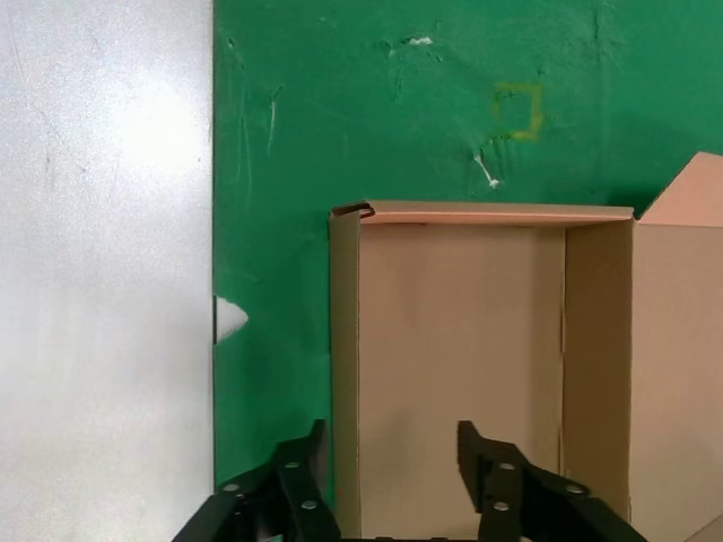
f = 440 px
How much distance separates the camera from the box at (459, 361) (cm)? Format: JSON
Answer: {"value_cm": 29.1}
How much distance separates the camera from the point at (246, 227) (cm)? Format: JSON
Answer: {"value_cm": 24.1}
How much distance separates the camera from the point at (17, 402) (cm)? Format: JSON
Answer: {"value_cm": 20.8}
How much distance separates the camera from the point at (388, 116) (cm)? Format: JSON
Answer: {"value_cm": 26.8}
How much distance separates the camera from the point at (418, 111) (cm)? Format: JSON
Answer: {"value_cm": 27.5}
How much distance separates the camera from the point at (404, 335) (cm)? Format: JSON
Answer: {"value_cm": 27.6}
Check which of the point at (149, 129) and the point at (419, 73) is farther from the camera. Format: JSON
Answer: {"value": "point at (419, 73)"}
how far apart the box at (459, 361) and the point at (419, 73)
(in cm) Format: JSON
Answer: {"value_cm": 18.5}
